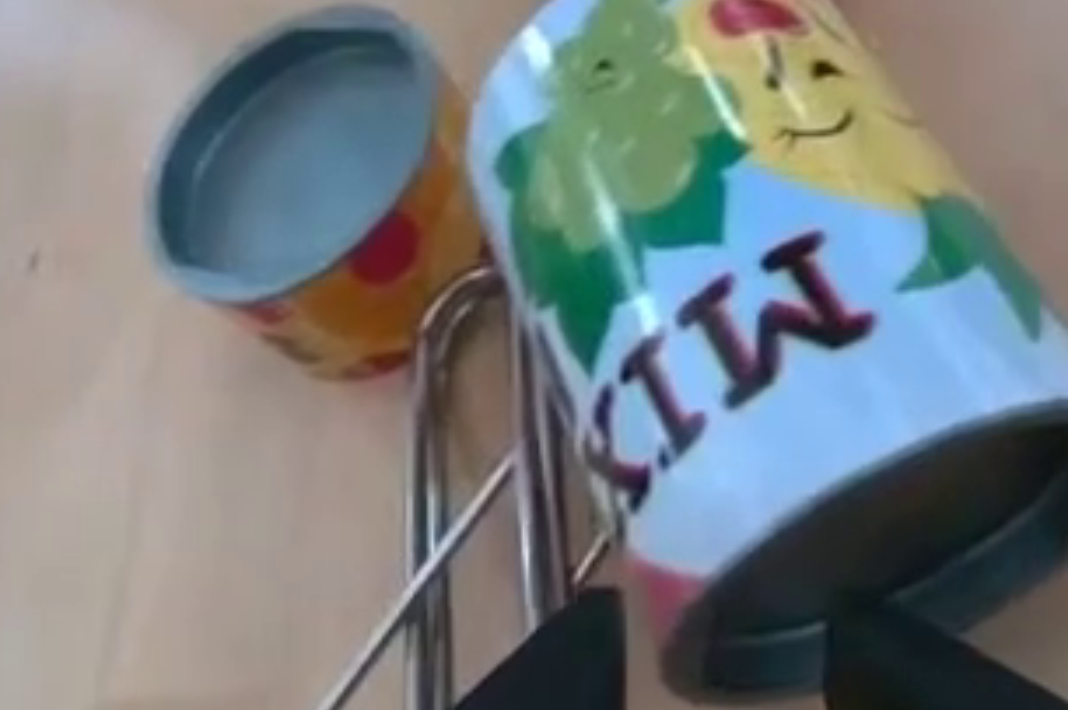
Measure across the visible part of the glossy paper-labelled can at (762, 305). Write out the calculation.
Physical size ≈ 5.4 cm
Edge pixels: (565, 387), (985, 213)
Apparent size = √((985 − 565)² + (387 − 213)²) = 455 px
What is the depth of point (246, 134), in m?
0.222
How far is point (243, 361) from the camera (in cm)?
23.7
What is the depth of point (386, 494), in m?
0.209
